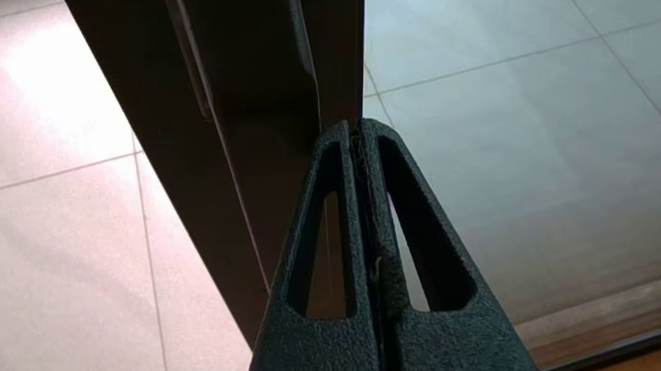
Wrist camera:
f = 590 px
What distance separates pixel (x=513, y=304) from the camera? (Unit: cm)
118 centimeters
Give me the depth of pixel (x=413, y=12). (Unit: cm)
148 centimeters
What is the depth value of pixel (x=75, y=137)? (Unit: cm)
133 centimeters
